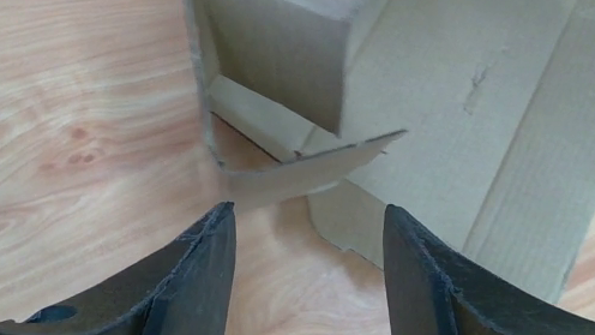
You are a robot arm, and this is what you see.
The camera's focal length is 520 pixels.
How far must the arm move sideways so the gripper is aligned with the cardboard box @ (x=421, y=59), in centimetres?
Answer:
It's 6 cm right.
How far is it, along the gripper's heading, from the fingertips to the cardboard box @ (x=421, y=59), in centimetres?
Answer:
Roughly 12 cm.
